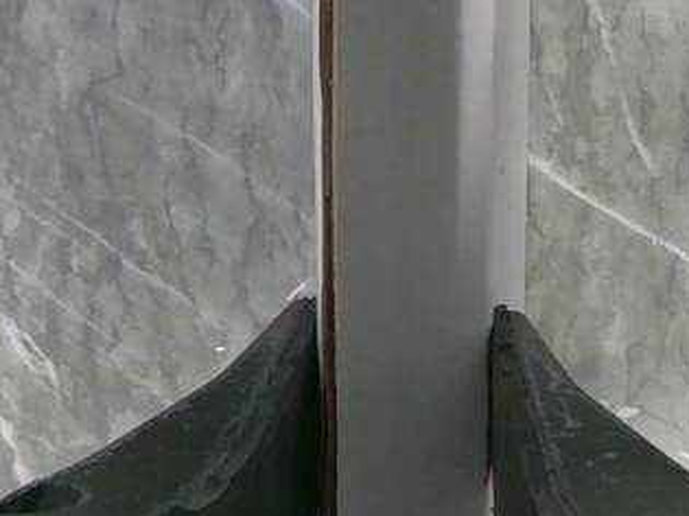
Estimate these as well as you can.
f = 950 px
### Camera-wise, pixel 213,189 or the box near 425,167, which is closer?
box near 425,167

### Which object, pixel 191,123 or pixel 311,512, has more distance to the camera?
pixel 191,123

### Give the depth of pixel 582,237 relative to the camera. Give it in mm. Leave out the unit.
207

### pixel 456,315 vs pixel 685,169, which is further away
pixel 685,169

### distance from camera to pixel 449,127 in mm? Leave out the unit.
127

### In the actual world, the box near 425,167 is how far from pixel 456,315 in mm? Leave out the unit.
21

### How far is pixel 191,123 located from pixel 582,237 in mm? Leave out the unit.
95

